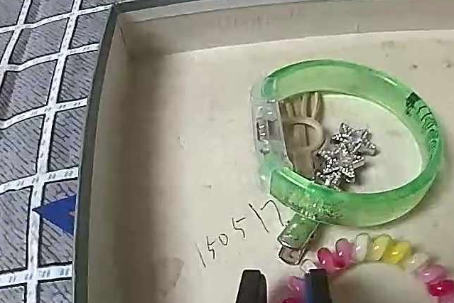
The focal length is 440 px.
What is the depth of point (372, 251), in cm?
14.5
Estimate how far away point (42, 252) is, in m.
0.15
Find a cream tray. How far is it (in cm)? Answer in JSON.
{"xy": [168, 124], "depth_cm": 18.0}
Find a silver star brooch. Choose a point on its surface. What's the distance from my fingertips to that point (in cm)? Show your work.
Where the fingertips would meet: pixel (286, 285), depth: about 13.1 cm
Silver star brooch: pixel (342, 153), depth: about 16.8 cm
Forward = object depth - fingertip depth = 16.8 - 13.1 = 3.7 cm
Right of the fingertips: about 2.1 cm
Down from the fingertips: about -4.1 cm
Total distance = sqrt(forward^2 + right^2 + down^2) = sqrt(3.7^2 + 2.1^2 + (-4.1)^2) = 5.9 cm
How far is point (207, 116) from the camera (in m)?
0.18
